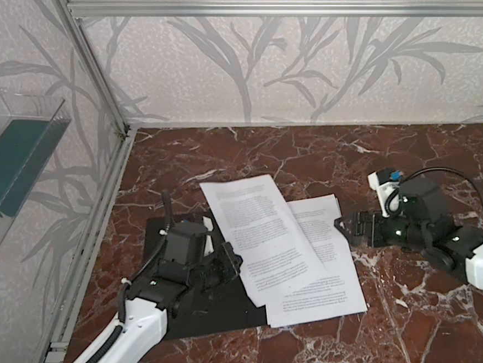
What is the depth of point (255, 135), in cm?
122.0
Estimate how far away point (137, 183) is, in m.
1.106
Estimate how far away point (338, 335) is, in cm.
85.1
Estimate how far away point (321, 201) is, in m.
1.076
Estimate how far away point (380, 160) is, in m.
1.163
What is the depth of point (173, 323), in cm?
61.4
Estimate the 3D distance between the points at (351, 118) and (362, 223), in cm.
57.7
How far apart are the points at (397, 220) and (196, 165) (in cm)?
63.2
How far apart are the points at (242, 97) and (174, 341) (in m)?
0.675
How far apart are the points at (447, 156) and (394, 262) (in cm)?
38.9
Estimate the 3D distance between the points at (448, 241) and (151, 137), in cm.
91.3
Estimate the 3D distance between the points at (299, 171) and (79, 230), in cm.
60.1
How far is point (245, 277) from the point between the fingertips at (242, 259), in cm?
3.8
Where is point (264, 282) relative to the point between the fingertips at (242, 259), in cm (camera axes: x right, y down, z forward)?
4.6, 5.1, 0.9
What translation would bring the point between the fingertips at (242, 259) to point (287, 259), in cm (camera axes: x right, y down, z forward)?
9.4, 1.7, 6.9
